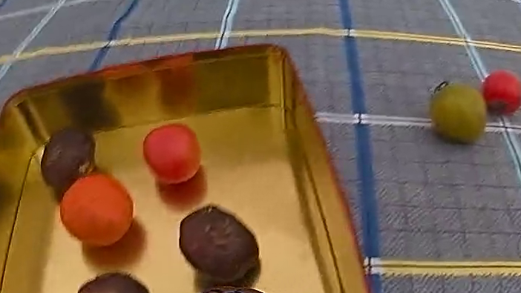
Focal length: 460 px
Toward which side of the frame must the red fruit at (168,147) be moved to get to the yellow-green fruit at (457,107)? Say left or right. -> Right.
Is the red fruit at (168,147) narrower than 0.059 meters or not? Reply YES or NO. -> YES.
